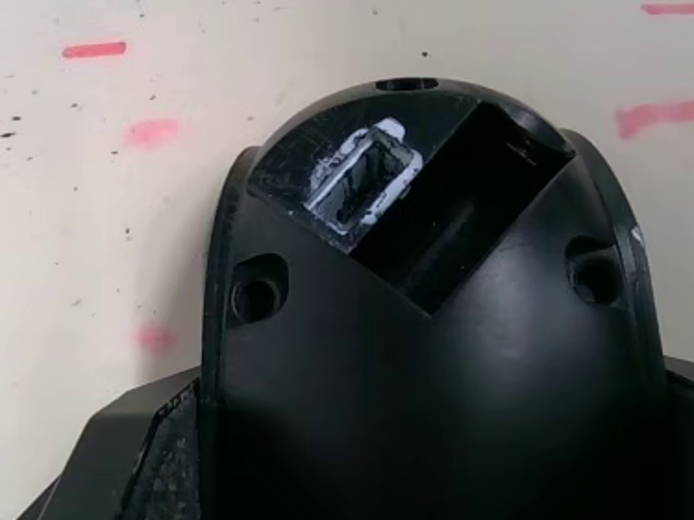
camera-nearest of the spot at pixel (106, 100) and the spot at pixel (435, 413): spot at pixel (435, 413)
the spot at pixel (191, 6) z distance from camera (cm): 13.0
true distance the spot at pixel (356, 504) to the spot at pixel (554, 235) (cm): 3.8
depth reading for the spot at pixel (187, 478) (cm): 7.9
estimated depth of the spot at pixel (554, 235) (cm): 8.5
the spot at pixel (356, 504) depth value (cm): 7.5
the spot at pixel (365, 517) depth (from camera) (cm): 7.5
